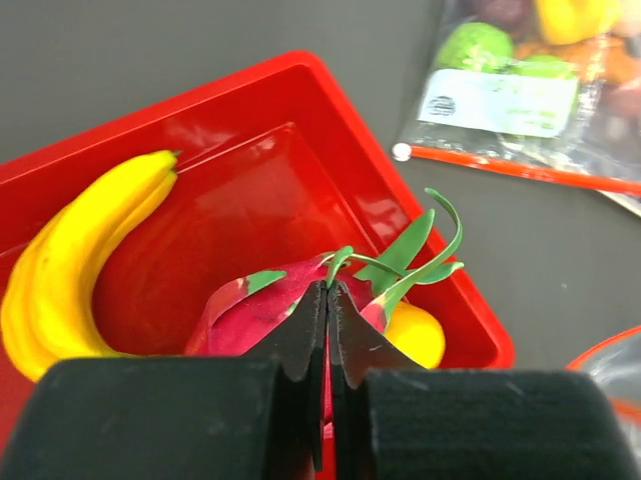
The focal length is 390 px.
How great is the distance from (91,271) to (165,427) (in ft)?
0.928

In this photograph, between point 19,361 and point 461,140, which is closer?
point 19,361

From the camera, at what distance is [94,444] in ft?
0.099

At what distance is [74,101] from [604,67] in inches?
20.79

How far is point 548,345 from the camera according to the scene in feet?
1.222

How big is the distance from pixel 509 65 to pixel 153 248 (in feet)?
1.192

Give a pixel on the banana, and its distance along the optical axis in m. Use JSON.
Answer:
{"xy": [70, 271], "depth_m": 0.243}

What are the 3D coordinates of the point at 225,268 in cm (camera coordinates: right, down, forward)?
(-8.4, 2.3, 32.8)

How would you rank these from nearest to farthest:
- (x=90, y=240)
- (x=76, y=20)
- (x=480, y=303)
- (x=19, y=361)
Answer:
1. (x=19, y=361)
2. (x=90, y=240)
3. (x=480, y=303)
4. (x=76, y=20)

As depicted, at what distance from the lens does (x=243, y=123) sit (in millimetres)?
332

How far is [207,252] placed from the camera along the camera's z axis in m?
0.328

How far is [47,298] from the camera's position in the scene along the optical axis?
23.2cm

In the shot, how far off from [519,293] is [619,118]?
8.38 inches

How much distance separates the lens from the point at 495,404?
32mm

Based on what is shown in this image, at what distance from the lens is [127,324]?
303 mm

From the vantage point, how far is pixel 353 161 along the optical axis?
317 mm

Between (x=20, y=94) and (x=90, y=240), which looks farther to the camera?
(x=20, y=94)

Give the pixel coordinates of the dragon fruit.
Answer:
[251,313]

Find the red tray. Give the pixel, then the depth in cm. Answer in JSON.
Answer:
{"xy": [251, 191], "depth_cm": 34.9}

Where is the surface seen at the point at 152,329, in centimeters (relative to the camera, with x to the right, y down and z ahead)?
(-13.6, 7.0, 30.5)
